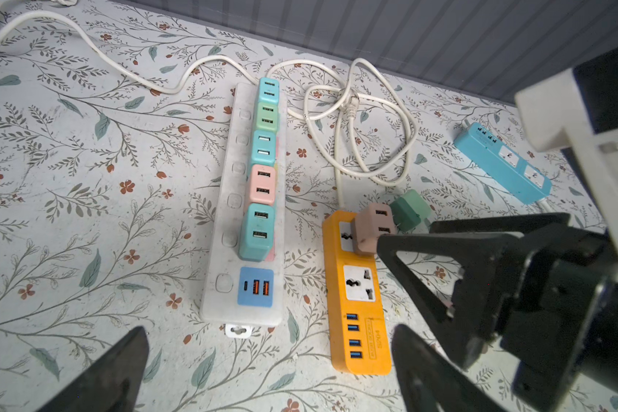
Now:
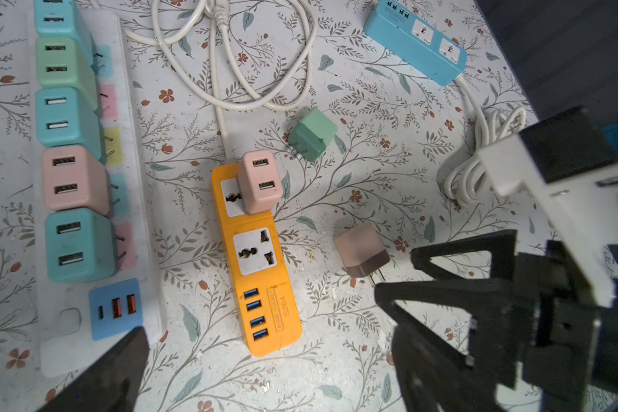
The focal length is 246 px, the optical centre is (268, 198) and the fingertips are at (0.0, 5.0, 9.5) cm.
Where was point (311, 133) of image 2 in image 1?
[409, 208]
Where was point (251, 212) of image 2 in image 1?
[362, 250]
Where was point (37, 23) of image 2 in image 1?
[260, 94]
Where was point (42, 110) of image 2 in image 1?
[256, 141]
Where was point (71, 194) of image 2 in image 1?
[264, 195]
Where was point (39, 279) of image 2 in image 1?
[214, 245]
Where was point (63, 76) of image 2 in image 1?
[270, 125]
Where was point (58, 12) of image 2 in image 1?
[271, 90]
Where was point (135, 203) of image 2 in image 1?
[280, 217]
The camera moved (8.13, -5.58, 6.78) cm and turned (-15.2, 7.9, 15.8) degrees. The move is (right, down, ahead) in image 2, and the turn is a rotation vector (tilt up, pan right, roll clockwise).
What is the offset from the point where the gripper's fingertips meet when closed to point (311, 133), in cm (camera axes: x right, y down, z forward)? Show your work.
Same point in image 1: (409, 208)
Lens distortion: small
Corrected for the turn = (409, 208) rotated by (15.2, -7.9, -15.8) degrees = (361, 110)
Parallax in x = 361 − 311 = 50 px
Pixels from centre = 361 − 268 = 93 px
Depth = (focal length × move right − pixels from centre × move ahead) / parallax = (246 × 8.13 − 93 × 6.78) / 50 = (1999.98 − 630.54) / 50 = 1369.44 / 50 = 27.4 cm
Right of the camera ≈ 4.7 cm
Down from the camera ≈ -6.8 cm
From the fingertips = (right, down, depth) − fingertips = (4.7, -6.8, 27.4) − (0.0, 5.0, 9.5) = (4.7, -11.8, 17.9) cm
Between the fingers? no
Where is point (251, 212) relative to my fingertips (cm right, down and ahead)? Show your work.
Same point in image 1: (362, 250)
Lens distortion: small
Corrected for the turn = (362, 250) rotated by (15.2, -7.9, -15.8) degrees = (326, 162)
Parallax in x = 326 − 251 = 75 px
Pixels from centre = 326 − 268 = 58 px
Depth = (focal length × move right − pixels from centre × move ahead) / parallax = (246 × 8.13 − 58 × 6.78) / 75 = (1999.98 − 393.24) / 75 = 1606.74 / 75 = 21.4 cm
Right of the camera = (x − centre x) × depth / focal length = (251 − 268) × 21.4 / 246 = -1.5 cm
Down from the camera = (y − centre y) × depth / focal length = (212 − 198) × 21.4 / 246 = 1.2 cm
From the fingertips = (right, down, depth) − fingertips = (-1.5, 1.2, 21.4) − (0.0, 5.0, 9.5) = (-1.5, -3.8, 11.9) cm
Between the fingers? no
